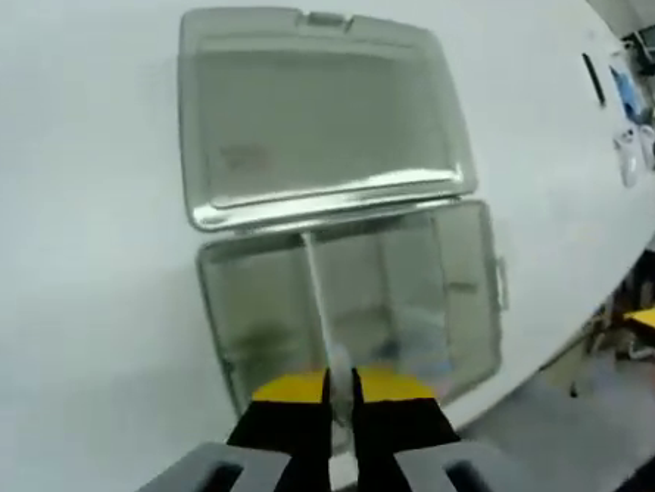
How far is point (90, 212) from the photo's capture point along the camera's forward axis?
5.36 inches

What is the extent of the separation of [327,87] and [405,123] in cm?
5.3

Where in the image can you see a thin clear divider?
[312, 295]

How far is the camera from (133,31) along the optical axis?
138 millimetres

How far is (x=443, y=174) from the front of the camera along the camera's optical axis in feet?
0.586

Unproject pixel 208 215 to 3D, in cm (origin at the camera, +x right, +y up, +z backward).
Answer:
(-5.1, 1.3, -12.6)

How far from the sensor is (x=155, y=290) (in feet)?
0.493

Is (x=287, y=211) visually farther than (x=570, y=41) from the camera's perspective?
No

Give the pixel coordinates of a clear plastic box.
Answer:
(440, 318)

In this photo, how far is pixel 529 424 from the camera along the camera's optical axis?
0.228 metres

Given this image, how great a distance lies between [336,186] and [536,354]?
11.31 inches

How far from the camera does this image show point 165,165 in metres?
0.152

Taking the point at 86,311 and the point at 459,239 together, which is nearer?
the point at 86,311

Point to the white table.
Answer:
(28, 215)

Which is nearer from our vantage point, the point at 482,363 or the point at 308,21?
the point at 308,21

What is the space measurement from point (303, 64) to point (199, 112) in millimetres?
72

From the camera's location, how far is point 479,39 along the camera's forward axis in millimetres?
244

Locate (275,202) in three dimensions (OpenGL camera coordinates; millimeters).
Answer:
(-24, 21, -146)

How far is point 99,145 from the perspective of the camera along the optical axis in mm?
137

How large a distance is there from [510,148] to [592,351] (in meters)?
2.470
